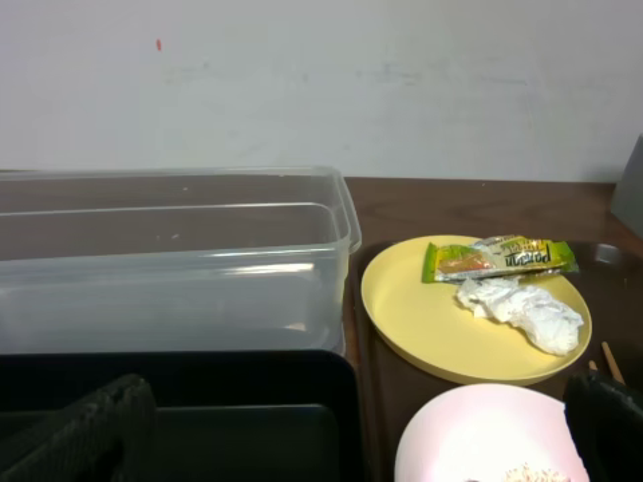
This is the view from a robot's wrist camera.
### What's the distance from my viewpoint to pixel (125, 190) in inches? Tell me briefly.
It's about 15.0 inches away.

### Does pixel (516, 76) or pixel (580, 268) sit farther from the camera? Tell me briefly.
Pixel (516, 76) is deeper.

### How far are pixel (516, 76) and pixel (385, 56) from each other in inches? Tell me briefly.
About 6.8 inches.

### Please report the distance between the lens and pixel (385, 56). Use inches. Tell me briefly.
The depth is 20.8 inches.

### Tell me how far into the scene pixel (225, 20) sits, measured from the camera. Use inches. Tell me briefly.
Approximately 20.2 inches.

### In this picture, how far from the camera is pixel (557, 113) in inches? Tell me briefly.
It's about 22.0 inches away.

